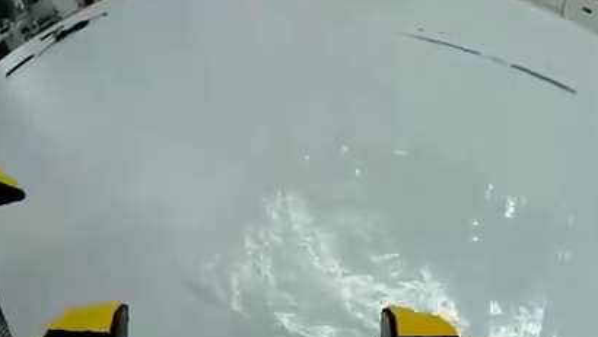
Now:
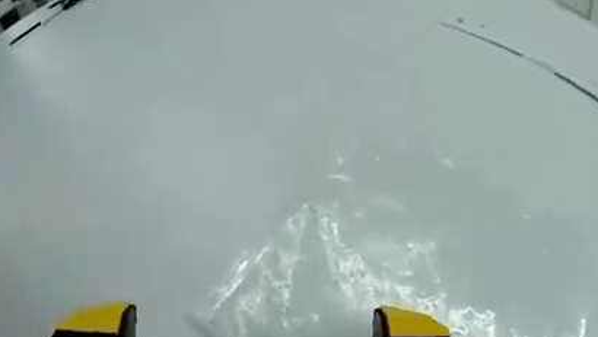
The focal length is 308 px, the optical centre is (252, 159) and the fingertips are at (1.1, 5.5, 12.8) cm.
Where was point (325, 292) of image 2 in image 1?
[310, 284]
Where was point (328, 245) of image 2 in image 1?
[312, 244]
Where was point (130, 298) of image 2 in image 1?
[123, 299]
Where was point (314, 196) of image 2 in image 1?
[296, 200]
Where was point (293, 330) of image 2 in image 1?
[286, 326]
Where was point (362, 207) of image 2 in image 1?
[340, 207]
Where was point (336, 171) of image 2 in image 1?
[314, 176]
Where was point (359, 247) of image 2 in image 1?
[340, 244]
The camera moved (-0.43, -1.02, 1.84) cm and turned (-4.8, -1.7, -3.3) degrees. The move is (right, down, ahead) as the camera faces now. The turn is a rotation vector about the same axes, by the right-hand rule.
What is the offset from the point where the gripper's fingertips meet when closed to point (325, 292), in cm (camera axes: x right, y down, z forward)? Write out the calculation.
Match in image 1: (310, 284)
Lens distortion: large, but it mostly cancels out here
Corrected for the turn = (310, 284) rotated by (4.8, 1.7, 3.3) degrees = (311, 259)
Shift in y = 259 − 292 = -33 px
Pixels from centre = 259 − 159 = 100 px
Depth = (focal length × move down − pixels from centre × move ahead) / shift = (308 × (-1.02) − 100 × 1.84) / (-33) = (-314.16 − 184) / (-33) = -498.16 / (-33) = 15.1 cm
Right of the camera ≈ 3.9 cm
Down from the camera ≈ 7.1 cm
Offset = (right, down, depth) − fingertips = (3.9, 7.1, 15.1) − (1.1, 5.5, 12.8) = (2.8, 1.6, 2.3) cm
Between the fingers? no
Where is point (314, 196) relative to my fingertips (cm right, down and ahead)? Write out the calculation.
Match in image 1: (296, 200)
Lens distortion: small
Corrected for the turn = (296, 200) rotated by (4.8, 1.7, 3.3) degrees = (303, 177)
Shift in y = 177 − 196 = -19 px
Pixels from centre = 177 − 159 = 18 px
Depth = (focal length × move down − pixels from centre × move ahead) / shift = (308 × (-1.02) − 18 × 1.84) / (-19) = (-314.16 − 33.12) / (-19) = -347.28 / (-19) = 18.3 cm
Right of the camera = (x − centre x) × depth / focal length = (314 − 252) × 18.3 / 308 = 3.7 cm
Down from the camera = (y − centre y) × depth / focal length = (196 − 159) × 18.3 / 308 = 2.2 cm
Offset = (right, down, depth) − fingertips = (3.7, 2.2, 18.3) − (1.1, 5.5, 12.8) = (2.6, -3.3, 5.5) cm
Between the fingers? no
